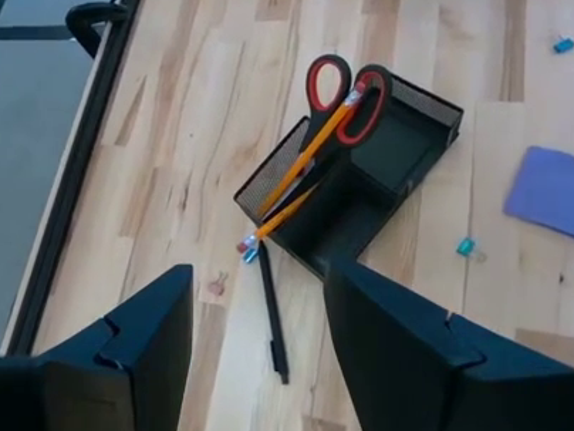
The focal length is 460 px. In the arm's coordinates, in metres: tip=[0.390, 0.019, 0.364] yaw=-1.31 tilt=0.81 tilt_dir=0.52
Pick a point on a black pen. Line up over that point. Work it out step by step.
Black pen: at (279, 350)
Spot straight below the gripper: (337, 373)
Gap right in the image ≈ -0.053 m
Gap up in the image ≈ 0.022 m
Image right, in the arm's axes = (cos(yaw), sin(yaw)) = (cos(-1.31), sin(-1.31)) = (0.258, -0.966)
Image up, in the arm's axes = (-sin(yaw), cos(yaw)) = (0.966, 0.258)
Move = gap right × image right + gap up × image up = -0.053 × (0.258, -0.966) + 0.022 × (0.966, 0.258) = (0.008, 0.057) m
New position = tip + move = (0.390, 0.019) + (0.008, 0.057) = (0.398, 0.076) m
Distance to move = √(0.008² + 0.057²) = 0.058 m
Lined up before moving (within 0.02 m)? 0.058 ≥ 0.02, so no
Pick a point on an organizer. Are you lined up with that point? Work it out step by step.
Organizer: at (374, 175)
Spot straight below the gripper: (337, 373)
Gap right in the image ≈ 0.059 m
Gap up in the image ≈ 0.190 m
Image right, in the arm's axes = (cos(yaw), sin(yaw)) = (cos(-1.31), sin(-1.31)) = (0.258, -0.966)
Image up, in the arm's axes = (-sin(yaw), cos(yaw)) = (0.966, 0.258)
Move = gap right × image right + gap up × image up = 0.059 × (0.258, -0.966) + 0.190 × (0.966, 0.258) = (0.199, -0.008) m
New position = tip + move = (0.390, 0.019) + (0.199, -0.008) = (0.589, 0.011) m
Distance to move = √(0.199² + (-0.008)²) = 0.199 m
Lined up (within 0.02 m)? 0.199 ≥ 0.02, so no
